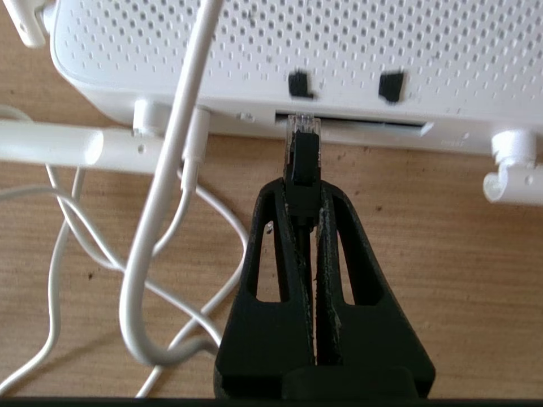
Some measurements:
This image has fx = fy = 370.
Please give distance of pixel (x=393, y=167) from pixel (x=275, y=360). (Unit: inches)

4.7 in

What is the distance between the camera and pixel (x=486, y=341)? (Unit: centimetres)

15.1 cm

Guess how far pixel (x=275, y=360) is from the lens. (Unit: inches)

2.7 in

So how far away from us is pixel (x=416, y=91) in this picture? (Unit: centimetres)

13.0 cm

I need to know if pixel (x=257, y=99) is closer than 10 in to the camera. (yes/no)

yes

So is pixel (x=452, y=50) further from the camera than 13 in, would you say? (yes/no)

no

